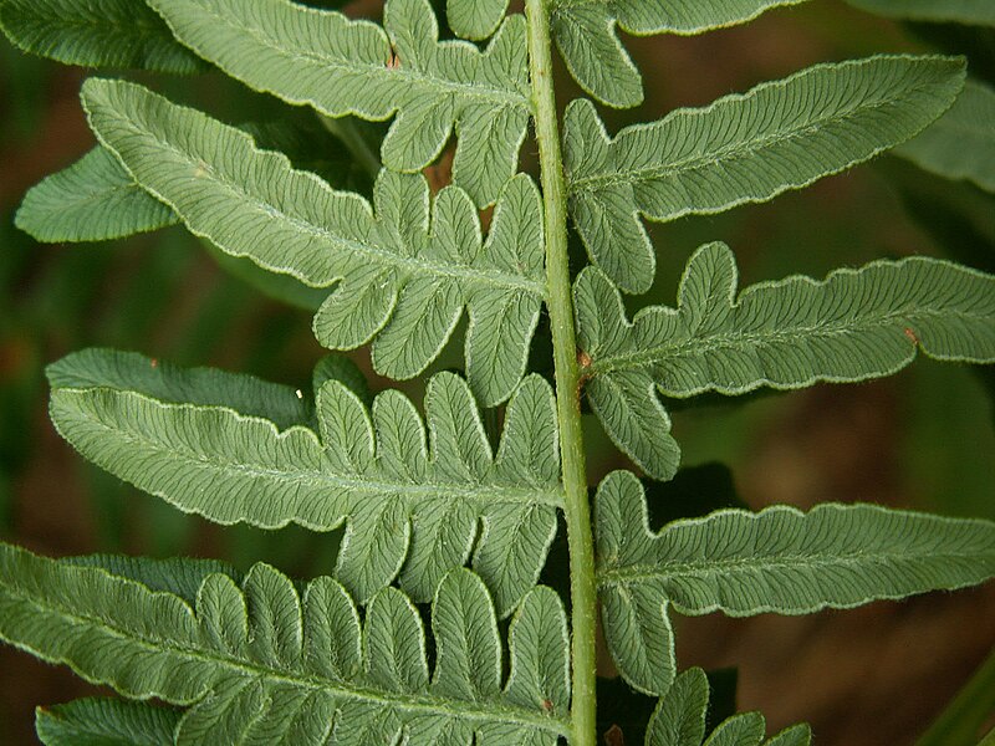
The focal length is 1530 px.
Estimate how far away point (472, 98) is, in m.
0.133
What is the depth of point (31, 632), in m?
0.131
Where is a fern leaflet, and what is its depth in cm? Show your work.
Pixel: (333, 466)
Opposite edges: (50, 407), (554, 515)
Apparent size = √((554 − 50)² + (515 − 407)²) = 515 px
Actual size ≈ 4.5 cm
Depth = focal length × actual size / apparent size = 1530 × 4.5 / 515 = 13.4 cm
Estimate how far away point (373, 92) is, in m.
0.133
